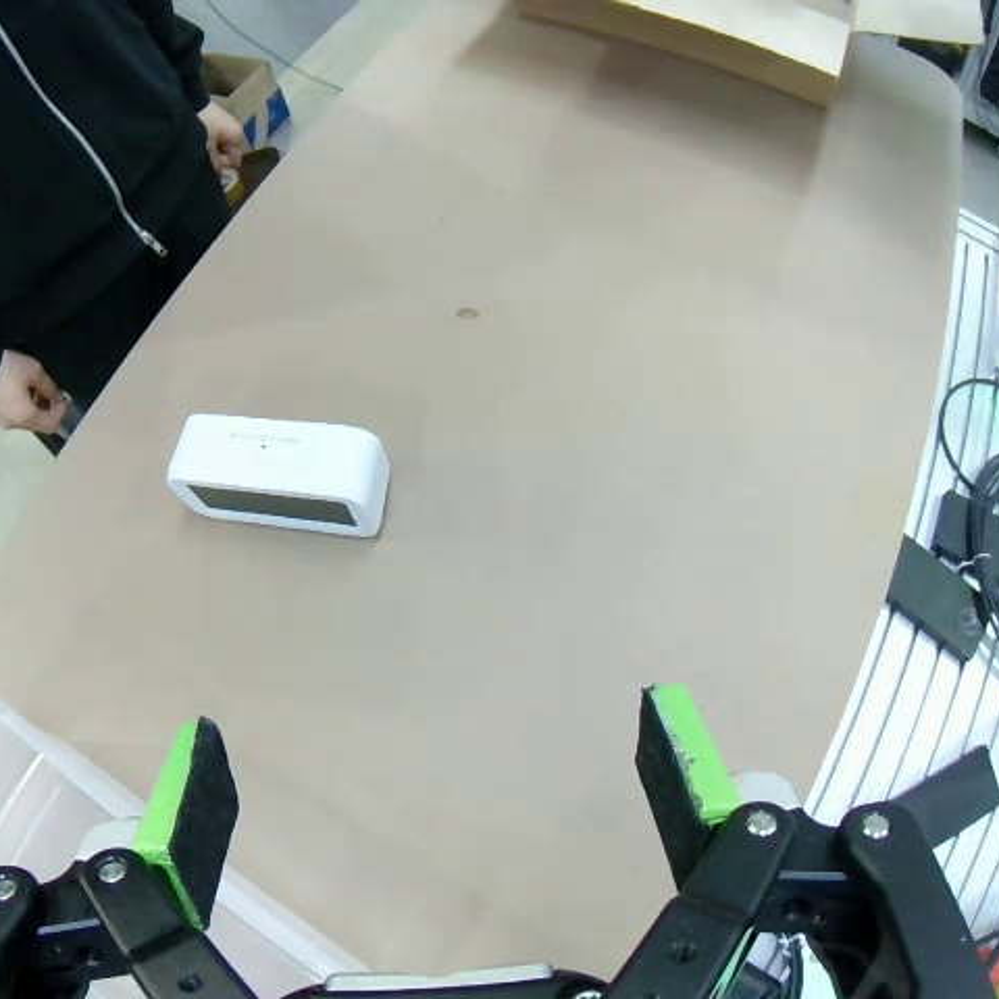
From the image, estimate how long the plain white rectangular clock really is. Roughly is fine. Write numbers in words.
Fourteen centimetres
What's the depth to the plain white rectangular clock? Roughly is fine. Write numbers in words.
Forty-five centimetres
